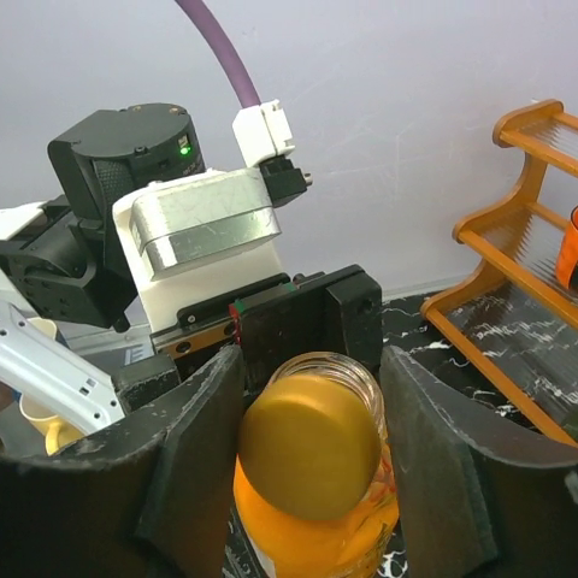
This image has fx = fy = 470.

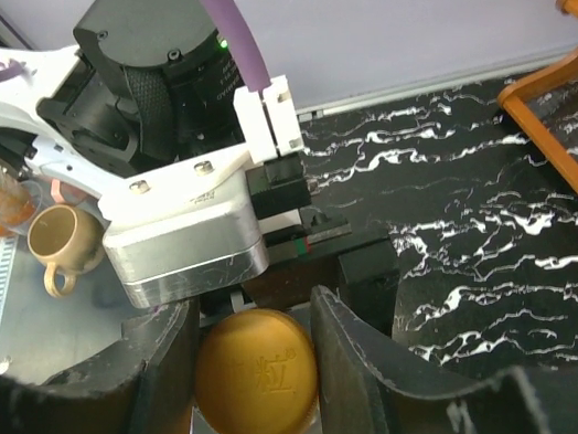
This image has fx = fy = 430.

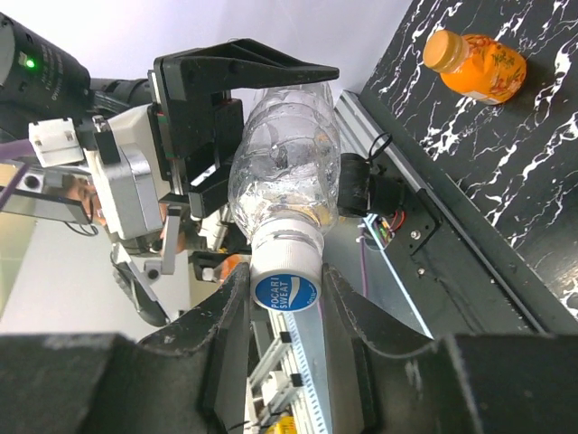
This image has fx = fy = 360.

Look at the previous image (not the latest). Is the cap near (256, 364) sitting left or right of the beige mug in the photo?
Right.

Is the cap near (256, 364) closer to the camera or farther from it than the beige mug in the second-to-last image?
Closer.

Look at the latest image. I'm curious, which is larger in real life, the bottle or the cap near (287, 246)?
The bottle.

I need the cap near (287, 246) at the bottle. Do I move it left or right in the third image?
Right.

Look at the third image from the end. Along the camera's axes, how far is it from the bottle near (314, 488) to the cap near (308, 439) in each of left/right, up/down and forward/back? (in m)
0.002 m left, 0.014 m up, 0.004 m back.

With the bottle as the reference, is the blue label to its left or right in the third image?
Left.

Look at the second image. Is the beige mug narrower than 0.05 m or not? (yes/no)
No.

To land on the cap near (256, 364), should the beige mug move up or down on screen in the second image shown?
Down.

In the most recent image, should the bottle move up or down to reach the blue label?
Down.

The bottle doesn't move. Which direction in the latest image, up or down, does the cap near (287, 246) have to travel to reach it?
Up.

